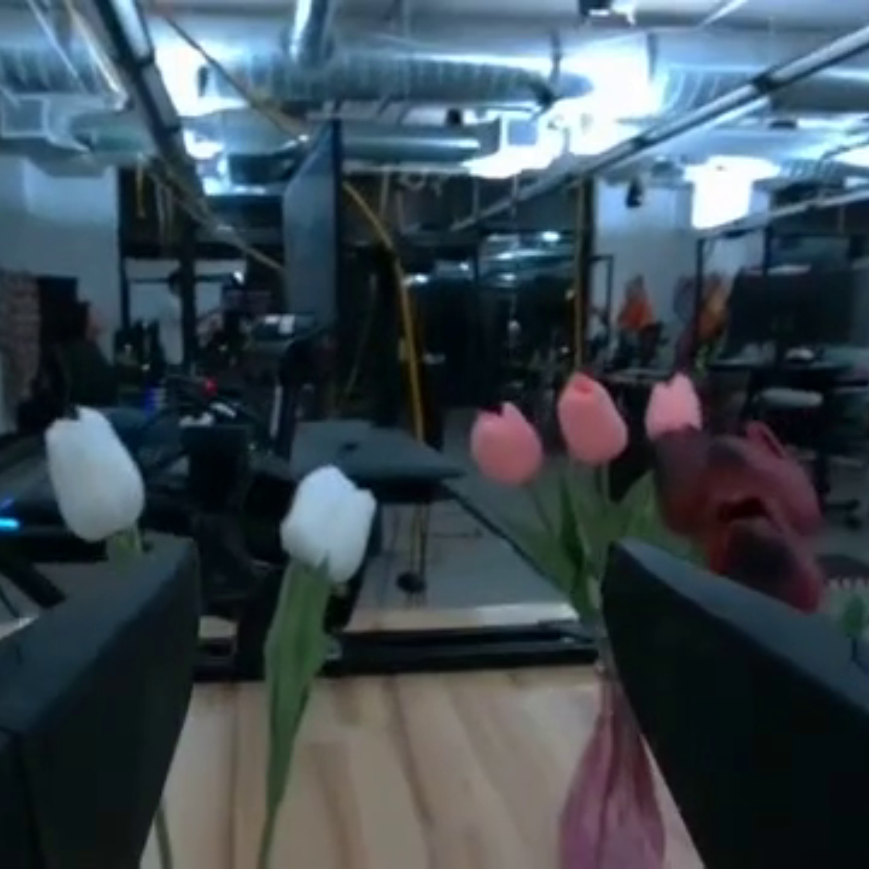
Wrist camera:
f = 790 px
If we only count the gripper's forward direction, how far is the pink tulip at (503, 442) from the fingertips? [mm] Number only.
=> 330
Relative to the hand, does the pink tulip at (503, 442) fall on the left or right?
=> right
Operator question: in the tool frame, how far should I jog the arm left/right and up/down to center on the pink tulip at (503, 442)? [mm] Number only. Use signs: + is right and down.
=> (86, 107)
